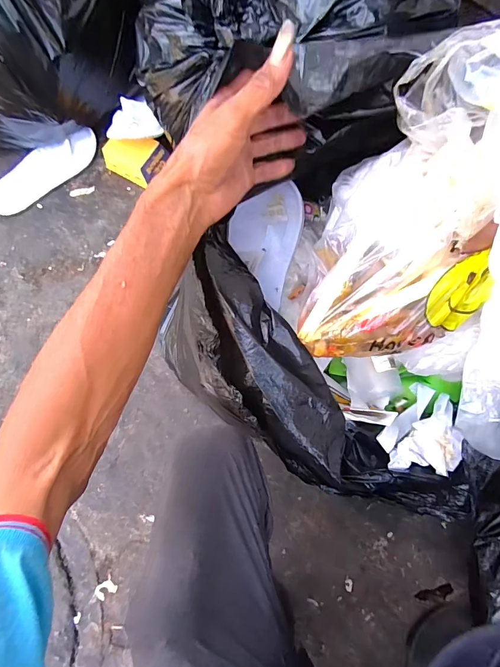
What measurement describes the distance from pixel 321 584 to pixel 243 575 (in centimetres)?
33.9

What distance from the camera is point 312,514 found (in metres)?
0.64

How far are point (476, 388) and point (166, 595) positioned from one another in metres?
0.34

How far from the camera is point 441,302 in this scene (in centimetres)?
30.0

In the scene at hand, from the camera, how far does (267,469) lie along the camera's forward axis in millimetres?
660

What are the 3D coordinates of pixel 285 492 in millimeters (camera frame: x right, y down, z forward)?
(64, 288, 647)

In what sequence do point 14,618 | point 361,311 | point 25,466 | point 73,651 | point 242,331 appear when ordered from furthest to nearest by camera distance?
1. point 73,651
2. point 242,331
3. point 361,311
4. point 25,466
5. point 14,618

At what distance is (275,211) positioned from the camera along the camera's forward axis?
1.939 ft

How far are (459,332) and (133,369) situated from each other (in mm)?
278

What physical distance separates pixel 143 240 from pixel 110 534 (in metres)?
0.60

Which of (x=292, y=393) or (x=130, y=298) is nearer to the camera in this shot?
(x=130, y=298)

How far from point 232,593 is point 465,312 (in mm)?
344

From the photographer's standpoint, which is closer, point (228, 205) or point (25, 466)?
point (25, 466)

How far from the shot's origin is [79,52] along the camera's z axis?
0.67 m

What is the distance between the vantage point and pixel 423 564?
1.990 ft

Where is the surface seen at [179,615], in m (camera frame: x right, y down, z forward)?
(-0.069, 0.274, 0.339)

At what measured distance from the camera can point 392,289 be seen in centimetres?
30.8

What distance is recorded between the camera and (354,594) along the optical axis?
607mm

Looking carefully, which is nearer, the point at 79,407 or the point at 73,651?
the point at 79,407

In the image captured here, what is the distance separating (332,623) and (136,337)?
620mm

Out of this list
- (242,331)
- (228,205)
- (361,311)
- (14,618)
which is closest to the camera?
(14,618)

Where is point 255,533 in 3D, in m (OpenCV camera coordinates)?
(0.006, 0.227, 0.401)

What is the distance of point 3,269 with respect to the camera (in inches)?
31.36
